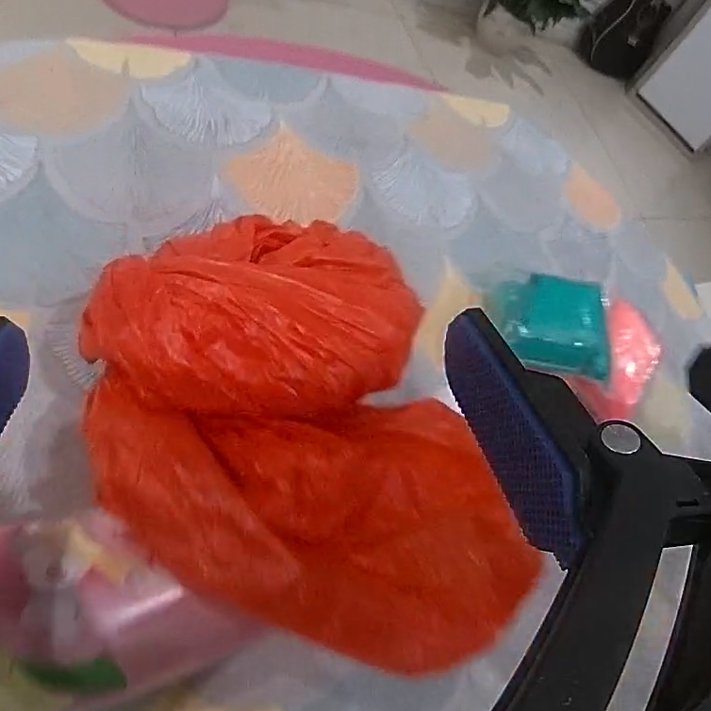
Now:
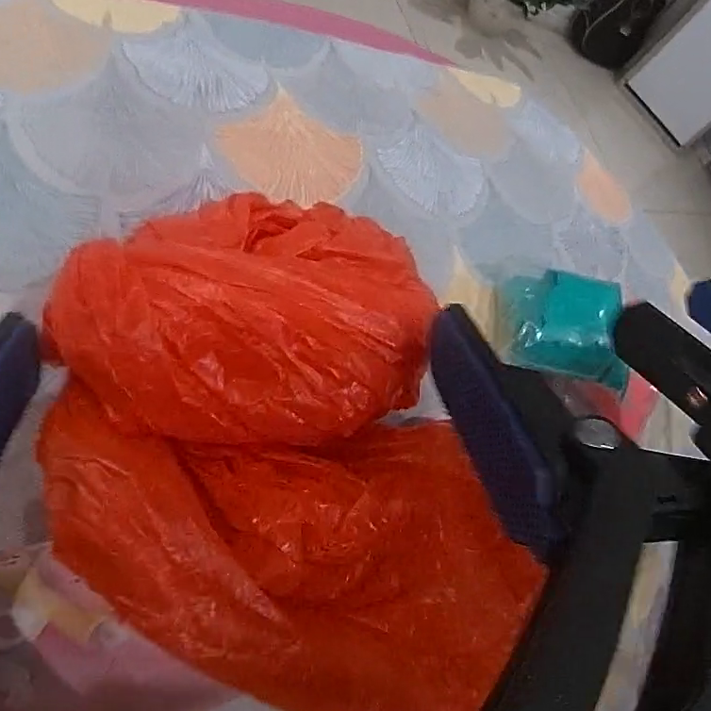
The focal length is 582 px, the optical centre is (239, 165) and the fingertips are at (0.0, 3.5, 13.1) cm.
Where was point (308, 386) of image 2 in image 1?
[299, 364]
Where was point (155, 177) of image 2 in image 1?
[173, 205]
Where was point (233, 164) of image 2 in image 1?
[241, 191]
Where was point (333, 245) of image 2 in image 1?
[323, 254]
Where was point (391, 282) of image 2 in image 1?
[373, 283]
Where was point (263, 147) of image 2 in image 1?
[268, 175]
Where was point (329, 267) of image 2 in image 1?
[320, 272]
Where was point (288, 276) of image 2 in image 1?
[283, 279]
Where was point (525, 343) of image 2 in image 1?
[510, 340]
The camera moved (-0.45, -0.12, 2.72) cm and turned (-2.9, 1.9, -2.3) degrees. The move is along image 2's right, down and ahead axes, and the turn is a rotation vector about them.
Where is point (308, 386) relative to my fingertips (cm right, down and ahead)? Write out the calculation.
Same point in image 1: (299, 364)
Lens distortion: small
Without the rotation = (299, 364) rotated by (2.9, -1.9, 2.3) degrees = (271, 333)
Shift in y = 333 − 386 = -53 px
Pixels from centre = 333 − 165 = 168 px
Depth = (focal length × move down − pixels from centre × move ahead) / shift = (582 × (-0.12) − 168 × 2.72) / (-53) = (-69.84 − 456.96) / (-53) = -526.8 / (-53) = 9.9 cm
Right of the camera ≈ 1.2 cm
Down from the camera ≈ 4.0 cm
Offset = (right, down, depth) − fingertips = (1.2, 4.0, 9.9) − (0.0, 3.5, 13.1) = (1.2, 0.5, -3.2) cm
Is that point where the fingertips would close? maybe
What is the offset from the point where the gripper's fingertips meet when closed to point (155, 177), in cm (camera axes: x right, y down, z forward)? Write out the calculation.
Same point in image 1: (173, 205)
Lens distortion: small
Without the rotation = (173, 205) rotated by (2.9, -1.9, 2.3) degrees = (153, 173)
Shift in y = 173 − 177 = -4 px, too small to triangulate
Depth by eye ≈ 18.0 cm
Right of the camera = (x − centre x) × depth / focal length = (155 − 239) × 18.0 / 582 = -2.6 cm
Down from the camera = (y − centre y) × depth / focal length = (177 − 165) × 18.0 / 582 = 0.4 cm
Offset = (right, down, depth) − fingertips = (-2.6, 0.4, 18.0) − (0.0, 3.5, 13.1) = (-2.6, -3.1, 4.9) cm
Is that point where the fingertips would close? no
